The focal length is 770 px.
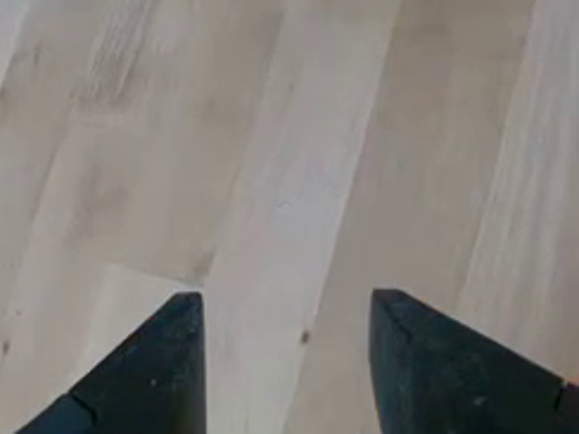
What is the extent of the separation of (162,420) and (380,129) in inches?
8.86

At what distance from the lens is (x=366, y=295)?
271 millimetres

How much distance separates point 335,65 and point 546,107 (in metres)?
0.079

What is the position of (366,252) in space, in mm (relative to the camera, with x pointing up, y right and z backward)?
(-12, 26, -275)

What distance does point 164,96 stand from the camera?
32.5 centimetres

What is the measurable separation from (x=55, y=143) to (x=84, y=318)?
3.31 inches

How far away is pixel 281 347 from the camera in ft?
0.913

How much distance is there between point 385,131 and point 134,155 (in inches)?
4.28

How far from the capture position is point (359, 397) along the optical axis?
26.4 cm

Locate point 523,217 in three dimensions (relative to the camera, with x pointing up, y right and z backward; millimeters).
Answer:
(0, 75, -259)

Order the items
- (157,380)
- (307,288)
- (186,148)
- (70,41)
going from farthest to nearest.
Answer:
(70,41), (186,148), (307,288), (157,380)

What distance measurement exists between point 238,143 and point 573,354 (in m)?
0.141

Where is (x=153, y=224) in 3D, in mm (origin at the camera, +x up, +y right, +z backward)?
(-3, -56, -311)

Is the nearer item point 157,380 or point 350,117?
point 157,380

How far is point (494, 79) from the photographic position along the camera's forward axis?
0.273 meters

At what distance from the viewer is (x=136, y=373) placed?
0.258 ft

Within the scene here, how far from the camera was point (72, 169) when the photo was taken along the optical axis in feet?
1.098

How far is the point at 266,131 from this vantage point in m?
0.302

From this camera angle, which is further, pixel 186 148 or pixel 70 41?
pixel 70 41

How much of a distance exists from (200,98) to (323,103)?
0.055 metres

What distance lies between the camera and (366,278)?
27.3 centimetres

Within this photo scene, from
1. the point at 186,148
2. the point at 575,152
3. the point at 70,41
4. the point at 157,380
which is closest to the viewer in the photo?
the point at 157,380
